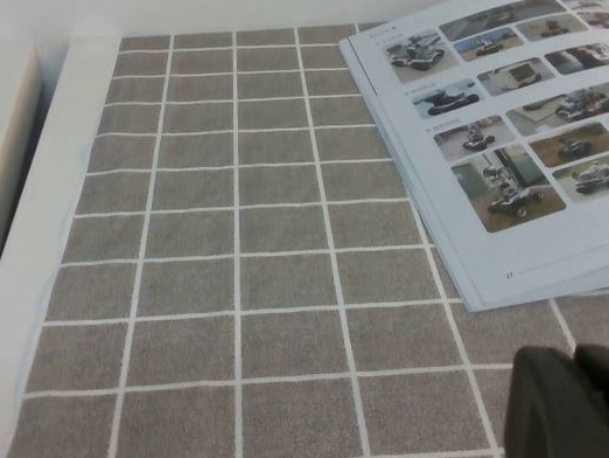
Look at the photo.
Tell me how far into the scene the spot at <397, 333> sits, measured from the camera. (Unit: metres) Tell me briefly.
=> It's roughly 0.328 m from the lens.
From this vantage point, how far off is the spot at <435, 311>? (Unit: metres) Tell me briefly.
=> The depth is 0.338 m.
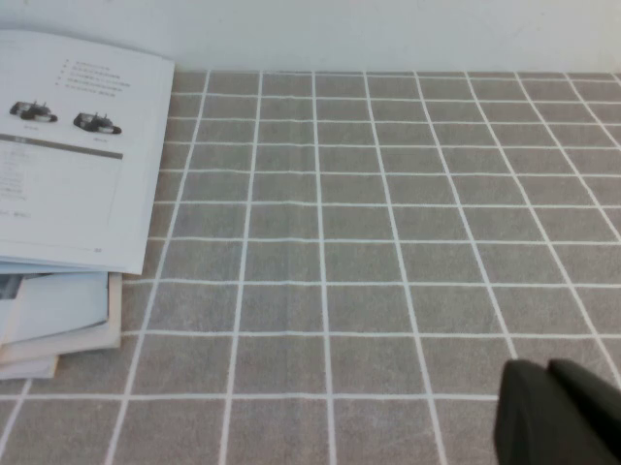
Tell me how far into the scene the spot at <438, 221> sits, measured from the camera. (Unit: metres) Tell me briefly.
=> It's roughly 0.394 m from the lens.
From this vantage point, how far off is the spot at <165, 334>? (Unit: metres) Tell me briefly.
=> The depth is 0.312 m.
